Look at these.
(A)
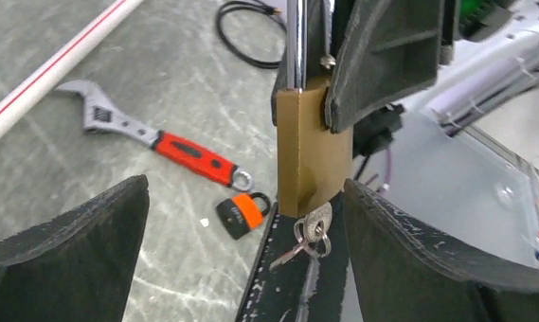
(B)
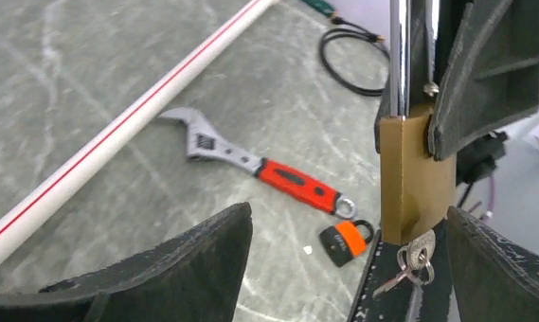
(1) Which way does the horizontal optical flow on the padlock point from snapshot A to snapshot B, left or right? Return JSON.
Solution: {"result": "right"}
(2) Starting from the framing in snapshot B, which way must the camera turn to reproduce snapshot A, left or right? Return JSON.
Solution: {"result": "right"}
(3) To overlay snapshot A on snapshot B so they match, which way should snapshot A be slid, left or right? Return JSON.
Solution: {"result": "right"}
